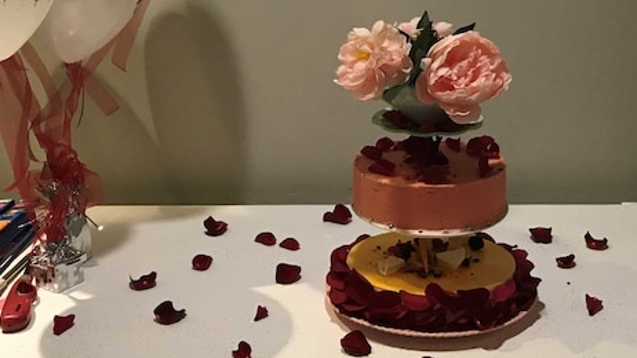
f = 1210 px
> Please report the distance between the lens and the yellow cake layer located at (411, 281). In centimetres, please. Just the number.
189.6
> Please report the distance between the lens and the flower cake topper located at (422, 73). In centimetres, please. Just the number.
183.7
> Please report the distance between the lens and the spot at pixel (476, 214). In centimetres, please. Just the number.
185.7
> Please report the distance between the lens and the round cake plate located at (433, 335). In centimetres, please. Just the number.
183.3
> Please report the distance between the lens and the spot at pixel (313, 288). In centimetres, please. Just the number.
203.3
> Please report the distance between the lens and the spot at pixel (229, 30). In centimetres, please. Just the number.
242.3
